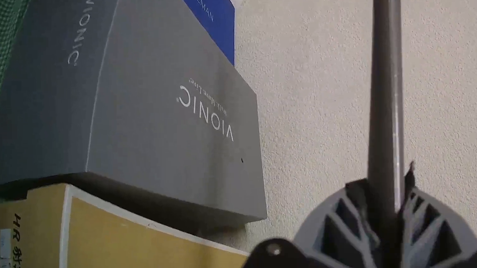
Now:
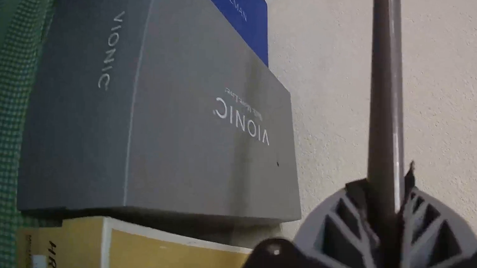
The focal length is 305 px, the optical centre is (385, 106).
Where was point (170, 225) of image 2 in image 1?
[131, 207]
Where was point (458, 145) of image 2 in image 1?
[423, 143]
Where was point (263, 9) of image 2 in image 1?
[230, 12]
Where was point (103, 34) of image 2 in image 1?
[75, 16]
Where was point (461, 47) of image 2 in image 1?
[425, 50]
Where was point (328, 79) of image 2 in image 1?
[295, 82]
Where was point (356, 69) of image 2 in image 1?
[323, 72]
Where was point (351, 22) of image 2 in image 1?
[318, 27]
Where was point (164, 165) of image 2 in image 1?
[126, 140]
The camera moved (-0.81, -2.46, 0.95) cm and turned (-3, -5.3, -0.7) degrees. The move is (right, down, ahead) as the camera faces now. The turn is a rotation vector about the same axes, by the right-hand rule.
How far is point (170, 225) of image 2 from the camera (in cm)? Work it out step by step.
In image 1: (131, 207)
Lens distortion: too large to triangulate
Estimated depth ≈ 18.4 cm
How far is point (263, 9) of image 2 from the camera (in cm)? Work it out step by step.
In image 1: (230, 12)
Lens distortion: too large to triangulate
Estimated depth ≈ 47.7 cm
